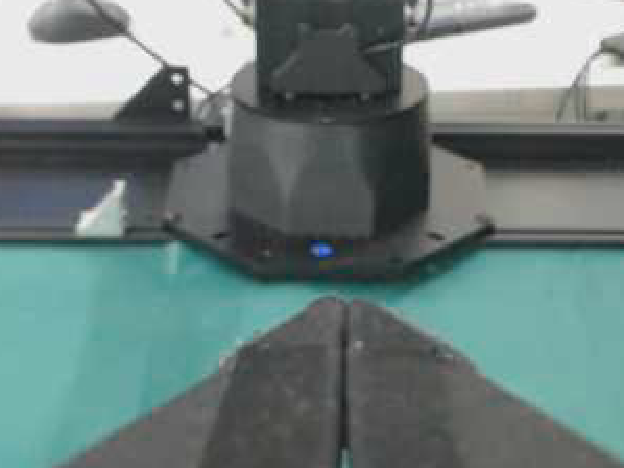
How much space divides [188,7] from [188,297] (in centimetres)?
53.5

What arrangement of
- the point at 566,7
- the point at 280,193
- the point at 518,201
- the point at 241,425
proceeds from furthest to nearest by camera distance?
1. the point at 566,7
2. the point at 518,201
3. the point at 280,193
4. the point at 241,425

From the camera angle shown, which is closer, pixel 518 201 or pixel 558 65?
pixel 518 201

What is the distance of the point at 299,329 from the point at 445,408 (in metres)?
0.03

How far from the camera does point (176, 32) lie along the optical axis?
1176 mm

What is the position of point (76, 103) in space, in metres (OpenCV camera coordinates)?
(-0.179, -0.099, 1.043)

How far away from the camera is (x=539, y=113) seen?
1111mm

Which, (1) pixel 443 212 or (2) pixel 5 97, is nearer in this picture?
(1) pixel 443 212

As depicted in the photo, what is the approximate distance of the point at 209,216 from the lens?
0.82m

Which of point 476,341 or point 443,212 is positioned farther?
point 443,212

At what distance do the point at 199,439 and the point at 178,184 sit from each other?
29.68 inches

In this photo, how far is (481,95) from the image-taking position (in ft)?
3.59

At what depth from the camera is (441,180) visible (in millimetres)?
857

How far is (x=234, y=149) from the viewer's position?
2.621ft

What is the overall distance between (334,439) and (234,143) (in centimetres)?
68.3

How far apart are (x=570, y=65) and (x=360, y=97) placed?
1.367ft

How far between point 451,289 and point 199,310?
0.14 meters

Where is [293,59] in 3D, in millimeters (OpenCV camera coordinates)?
(-10, -95, 744)

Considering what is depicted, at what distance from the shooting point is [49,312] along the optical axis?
742mm

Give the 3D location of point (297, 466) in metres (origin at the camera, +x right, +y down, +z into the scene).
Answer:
(-0.001, 0.018, 0.104)

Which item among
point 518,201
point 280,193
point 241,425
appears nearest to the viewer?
point 241,425

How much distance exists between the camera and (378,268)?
762mm

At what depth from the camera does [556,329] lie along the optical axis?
28.80 inches
